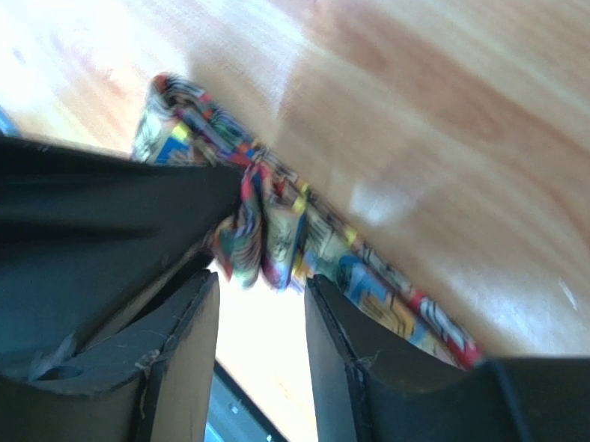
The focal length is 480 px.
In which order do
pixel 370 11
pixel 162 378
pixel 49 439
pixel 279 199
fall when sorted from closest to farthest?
pixel 49 439
pixel 162 378
pixel 370 11
pixel 279 199

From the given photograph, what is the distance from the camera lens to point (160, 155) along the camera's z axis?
0.561ft

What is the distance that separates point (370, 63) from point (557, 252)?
0.056 metres

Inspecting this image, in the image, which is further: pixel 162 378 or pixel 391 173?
pixel 391 173

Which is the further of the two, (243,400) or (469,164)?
(243,400)

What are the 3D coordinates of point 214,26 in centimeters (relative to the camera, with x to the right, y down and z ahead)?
(-2.4, -5.7, 14.1)

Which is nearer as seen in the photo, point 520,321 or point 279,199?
point 520,321

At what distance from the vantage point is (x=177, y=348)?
0.084 meters

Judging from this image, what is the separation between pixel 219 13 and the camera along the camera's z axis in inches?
5.36

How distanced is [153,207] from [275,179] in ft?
0.131

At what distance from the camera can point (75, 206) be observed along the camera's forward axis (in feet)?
0.423

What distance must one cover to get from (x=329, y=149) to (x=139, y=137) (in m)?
0.084

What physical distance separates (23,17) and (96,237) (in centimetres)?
19.2

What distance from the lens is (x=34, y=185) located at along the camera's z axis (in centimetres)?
12.9

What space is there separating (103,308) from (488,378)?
10.2cm

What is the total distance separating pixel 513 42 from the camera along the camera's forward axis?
8.6 cm

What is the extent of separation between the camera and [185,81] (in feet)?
0.545

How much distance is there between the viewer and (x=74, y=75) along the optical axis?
24.1cm

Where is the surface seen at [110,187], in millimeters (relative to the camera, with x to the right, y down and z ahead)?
(-54, -10, 136)

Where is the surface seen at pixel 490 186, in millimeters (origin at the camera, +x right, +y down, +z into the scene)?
(41, -7, 104)

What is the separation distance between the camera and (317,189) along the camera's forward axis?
0.147 m

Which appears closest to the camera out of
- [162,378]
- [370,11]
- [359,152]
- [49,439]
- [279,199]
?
[49,439]
